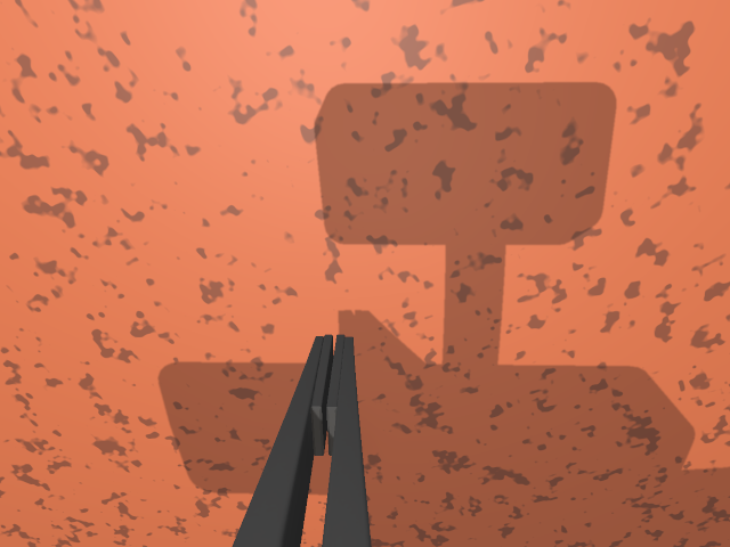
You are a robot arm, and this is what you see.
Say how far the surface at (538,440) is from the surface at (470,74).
About 141 millimeters
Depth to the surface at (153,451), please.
About 185 millimeters
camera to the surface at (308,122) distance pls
About 125 millimeters
